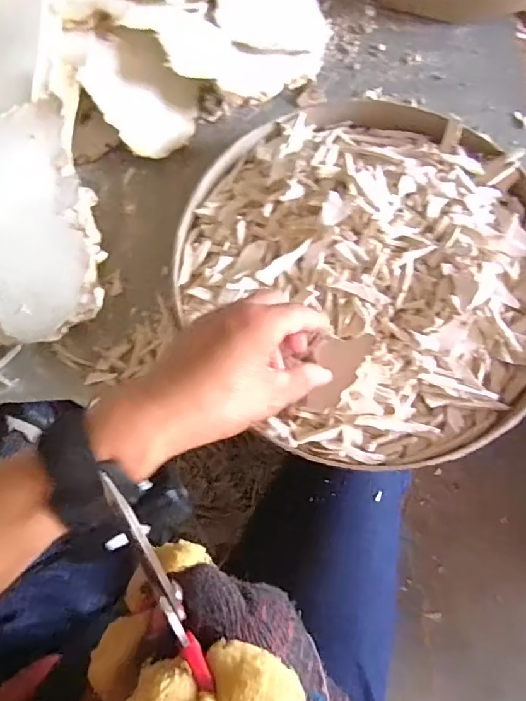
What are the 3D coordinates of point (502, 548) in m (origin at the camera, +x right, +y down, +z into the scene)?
(0.426, 0.353, 0.869)

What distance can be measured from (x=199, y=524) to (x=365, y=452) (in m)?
0.39

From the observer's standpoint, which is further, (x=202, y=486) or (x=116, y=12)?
(x=202, y=486)

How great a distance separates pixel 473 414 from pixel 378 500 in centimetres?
11.9

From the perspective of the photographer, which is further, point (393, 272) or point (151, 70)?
point (151, 70)

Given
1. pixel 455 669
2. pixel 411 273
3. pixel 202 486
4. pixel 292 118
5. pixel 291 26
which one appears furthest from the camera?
pixel 455 669

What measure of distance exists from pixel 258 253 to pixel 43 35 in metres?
0.24

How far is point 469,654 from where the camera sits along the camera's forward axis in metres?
0.84

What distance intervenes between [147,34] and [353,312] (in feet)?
1.00

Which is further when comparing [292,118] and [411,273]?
[292,118]

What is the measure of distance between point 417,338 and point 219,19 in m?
0.34

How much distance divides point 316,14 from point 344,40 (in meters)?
0.04

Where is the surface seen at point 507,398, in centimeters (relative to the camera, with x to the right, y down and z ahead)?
(18.8, 3.7, 37.6)

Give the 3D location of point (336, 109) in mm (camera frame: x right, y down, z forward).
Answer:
(64, -209, 432)

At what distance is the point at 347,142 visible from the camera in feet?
1.40

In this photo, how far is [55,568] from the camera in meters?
0.41

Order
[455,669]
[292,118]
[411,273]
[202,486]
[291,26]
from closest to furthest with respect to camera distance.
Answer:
[411,273] → [292,118] → [291,26] → [202,486] → [455,669]

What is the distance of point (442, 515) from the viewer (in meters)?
0.88

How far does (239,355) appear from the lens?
27.4 centimetres

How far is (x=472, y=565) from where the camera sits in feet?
2.90

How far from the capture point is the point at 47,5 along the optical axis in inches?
16.00

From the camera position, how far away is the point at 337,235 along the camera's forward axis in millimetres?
377

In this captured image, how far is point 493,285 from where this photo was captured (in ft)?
1.23
